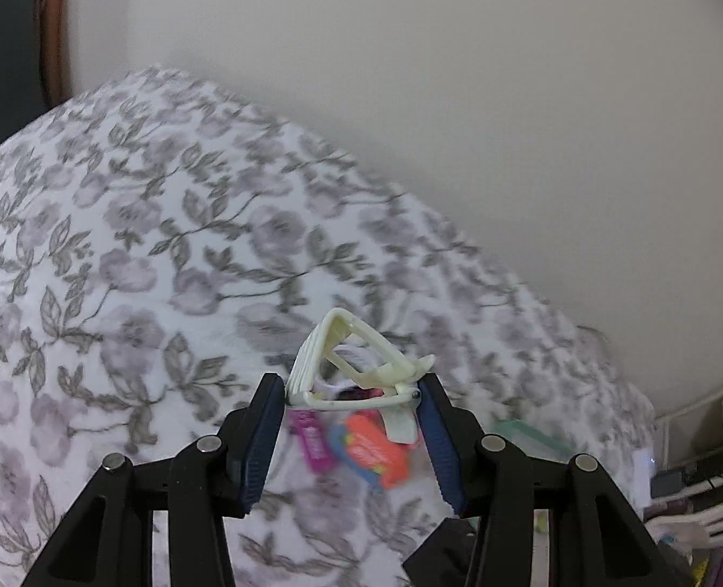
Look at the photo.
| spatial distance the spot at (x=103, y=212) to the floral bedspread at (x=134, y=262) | 9.0 centimeters |
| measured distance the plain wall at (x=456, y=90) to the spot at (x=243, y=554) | 55.1 centimeters |
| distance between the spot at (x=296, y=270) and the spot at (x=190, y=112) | 33.8 centimeters |
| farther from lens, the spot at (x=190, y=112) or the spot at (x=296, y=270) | The spot at (x=190, y=112) |
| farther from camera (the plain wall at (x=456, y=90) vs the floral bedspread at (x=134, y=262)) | The plain wall |
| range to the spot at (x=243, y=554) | 18.4 centimeters |
